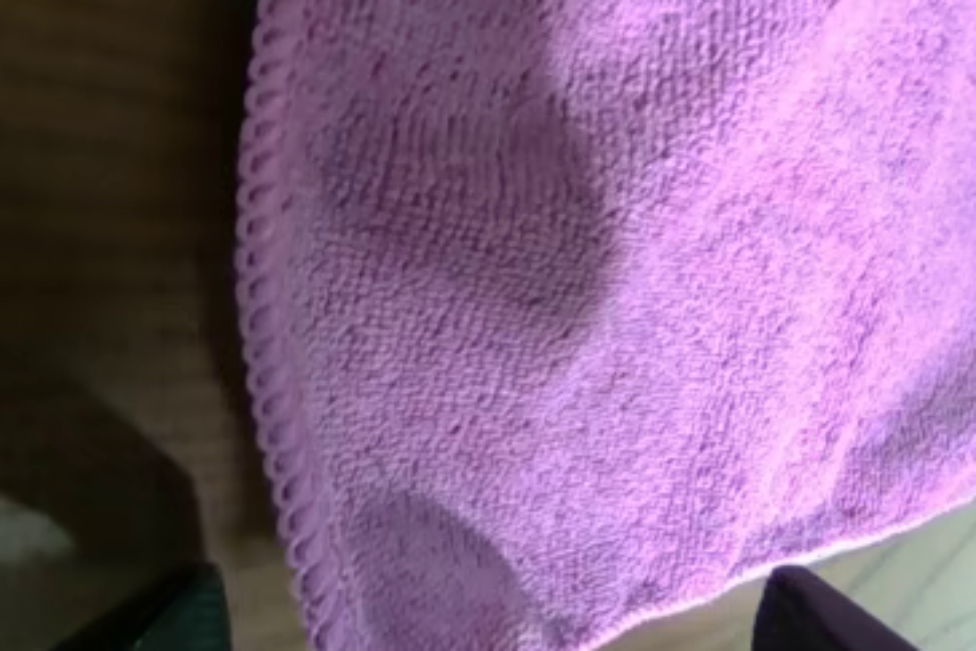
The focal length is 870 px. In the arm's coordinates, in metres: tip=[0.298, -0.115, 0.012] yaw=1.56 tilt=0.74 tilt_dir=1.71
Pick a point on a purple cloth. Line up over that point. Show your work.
Purple cloth: at (706, 100)
Going straight down, the gripper lands at: (395, 548)
Error right in the image ≈ 0.059 m
Error up in the image ≈ 0.049 m
Image right, in the arm's axes = (cos(yaw), sin(yaw)) = (cos(1.56), sin(1.56)) = (0.011, 1.000)
Image up, in the arm's axes = (-sin(yaw), cos(yaw)) = (-1.000, 0.011)
Move = error right · image right + error up · image up = 0.059 · (0.011, 1.000) + 0.049 · (-1.000, 0.011) = (-0.048, 0.060) m
New position = tip + move = (0.298, -0.115) + (-0.048, 0.060) = (0.250, -0.055) m
Distance to move = √((-0.048)² + 0.060²) = 0.077 m
Already lined up (within 0.02 m)? 0.077 ≥ 0.02, so no
